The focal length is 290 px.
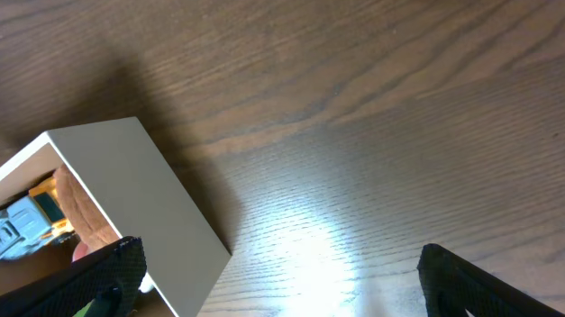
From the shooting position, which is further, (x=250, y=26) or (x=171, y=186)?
(x=171, y=186)

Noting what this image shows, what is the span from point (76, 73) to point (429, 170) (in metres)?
0.371

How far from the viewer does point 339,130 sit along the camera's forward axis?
275 mm

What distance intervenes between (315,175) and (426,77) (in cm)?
13.1

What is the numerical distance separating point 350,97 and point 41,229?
12.40 inches

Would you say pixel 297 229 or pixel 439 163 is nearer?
pixel 439 163

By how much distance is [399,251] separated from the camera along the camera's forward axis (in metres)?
0.292

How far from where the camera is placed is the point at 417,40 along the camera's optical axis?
0.809ft

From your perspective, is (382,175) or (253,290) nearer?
(382,175)

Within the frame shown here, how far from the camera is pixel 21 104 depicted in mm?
325

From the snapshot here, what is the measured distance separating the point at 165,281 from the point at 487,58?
0.330 m

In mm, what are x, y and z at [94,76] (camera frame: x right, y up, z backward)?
(-199, 86, -304)

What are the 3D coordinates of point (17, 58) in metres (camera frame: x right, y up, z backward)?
(-0.289, 0.110, -0.313)

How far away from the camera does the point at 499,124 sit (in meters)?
0.251

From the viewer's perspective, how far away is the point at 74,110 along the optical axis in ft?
1.038

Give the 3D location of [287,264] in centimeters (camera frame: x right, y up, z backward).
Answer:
(0.6, -11.4, -31.7)

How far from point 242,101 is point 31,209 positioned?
0.727 ft

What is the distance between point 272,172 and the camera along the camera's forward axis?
0.970 ft

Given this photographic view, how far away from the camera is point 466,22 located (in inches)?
9.36

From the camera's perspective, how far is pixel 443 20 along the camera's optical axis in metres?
0.240

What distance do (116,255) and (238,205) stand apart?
0.756 feet
